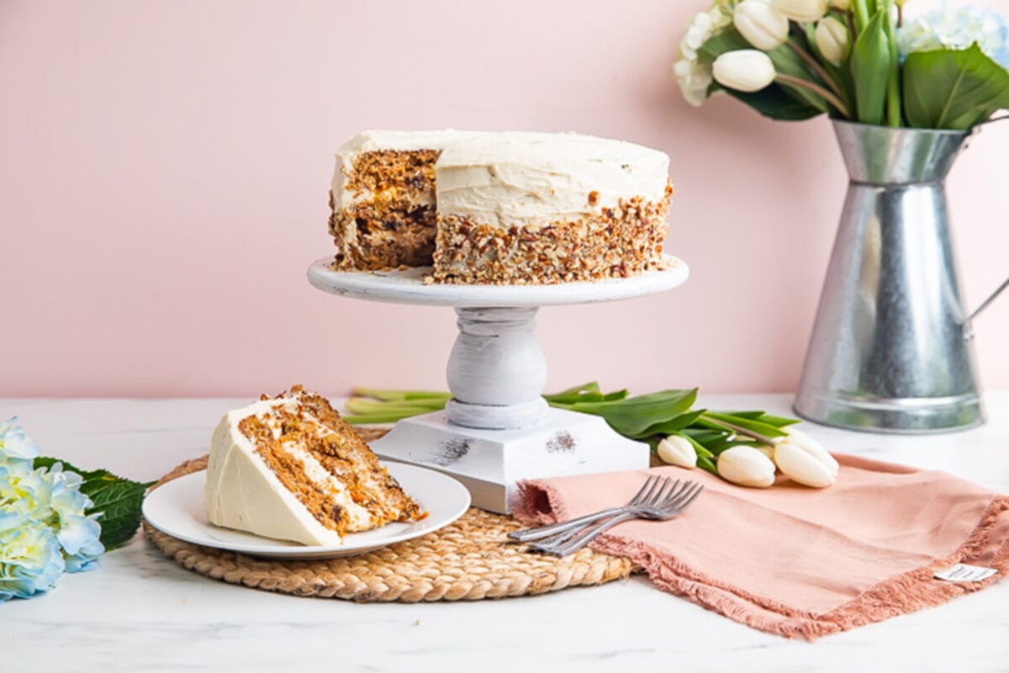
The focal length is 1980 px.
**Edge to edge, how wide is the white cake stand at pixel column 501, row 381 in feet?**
1 ft

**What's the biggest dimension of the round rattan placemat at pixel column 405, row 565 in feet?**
1 ft

